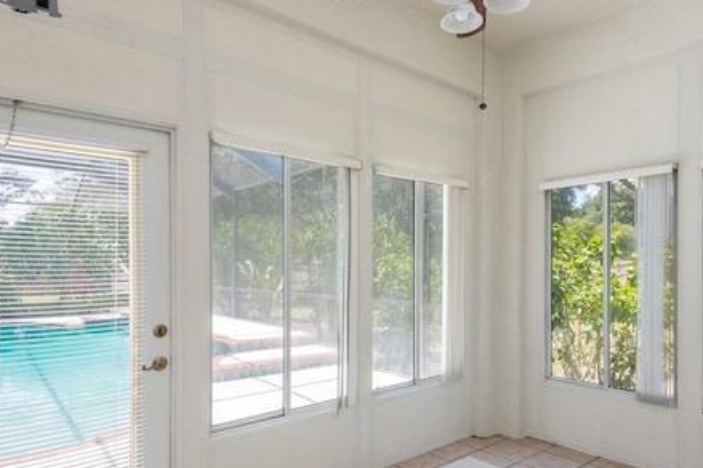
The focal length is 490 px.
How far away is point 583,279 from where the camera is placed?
12.3 feet

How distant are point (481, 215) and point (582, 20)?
1651mm

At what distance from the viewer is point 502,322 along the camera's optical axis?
163 inches

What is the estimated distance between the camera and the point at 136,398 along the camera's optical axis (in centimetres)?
249

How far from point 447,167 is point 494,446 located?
90.3 inches

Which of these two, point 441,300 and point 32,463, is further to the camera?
point 441,300

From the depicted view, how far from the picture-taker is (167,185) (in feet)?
8.72

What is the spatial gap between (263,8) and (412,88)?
1.27 m

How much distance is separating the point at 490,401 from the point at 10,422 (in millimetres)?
3363

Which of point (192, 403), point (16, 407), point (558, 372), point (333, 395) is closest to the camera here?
point (16, 407)

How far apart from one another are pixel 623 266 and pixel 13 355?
12.3ft

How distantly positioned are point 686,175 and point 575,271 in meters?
1.04

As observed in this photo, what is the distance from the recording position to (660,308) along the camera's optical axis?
3231 mm

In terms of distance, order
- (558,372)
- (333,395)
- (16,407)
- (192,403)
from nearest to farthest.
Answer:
(16,407) < (192,403) < (333,395) < (558,372)

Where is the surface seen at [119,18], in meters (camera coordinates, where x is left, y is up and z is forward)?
(1.09, 1.02, 2.52)

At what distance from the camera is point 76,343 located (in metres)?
2.35

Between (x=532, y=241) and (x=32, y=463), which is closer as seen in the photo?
(x=32, y=463)

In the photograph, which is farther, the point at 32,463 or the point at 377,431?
the point at 377,431

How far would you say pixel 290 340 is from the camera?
3.08m

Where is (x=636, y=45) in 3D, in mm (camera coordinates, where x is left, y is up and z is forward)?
(-2033, 1331, 3429)

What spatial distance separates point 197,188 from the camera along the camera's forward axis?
2718 mm

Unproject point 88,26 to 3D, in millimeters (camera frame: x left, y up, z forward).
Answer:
(1191, 940, 2431)

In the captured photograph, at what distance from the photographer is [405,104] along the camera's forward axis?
371 cm
